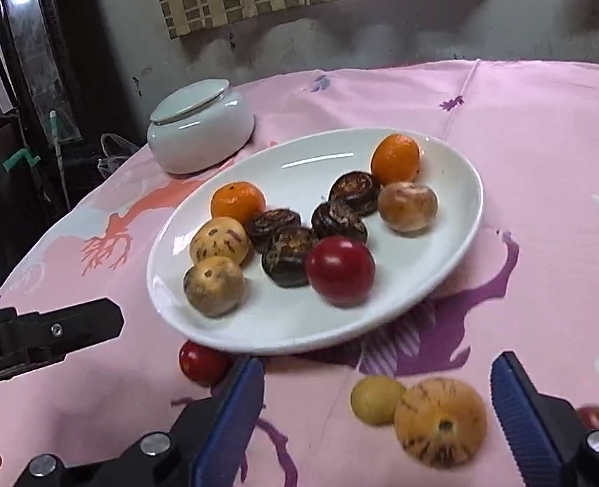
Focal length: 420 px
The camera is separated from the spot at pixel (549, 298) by 21 centimeters.
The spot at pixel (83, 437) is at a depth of 24 centimeters.
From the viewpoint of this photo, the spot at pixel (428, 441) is 15 centimeters away.
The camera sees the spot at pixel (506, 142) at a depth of 34 centimeters.
